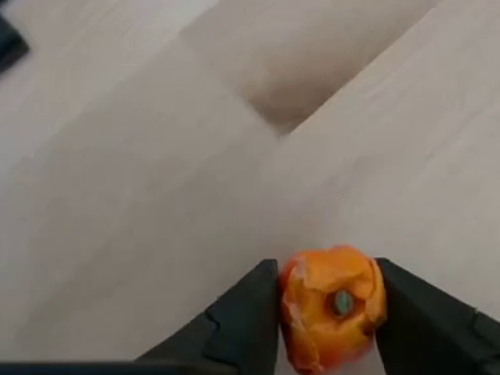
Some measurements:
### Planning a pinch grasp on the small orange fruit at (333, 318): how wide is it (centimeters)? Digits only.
2.2

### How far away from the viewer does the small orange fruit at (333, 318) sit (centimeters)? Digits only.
8.9

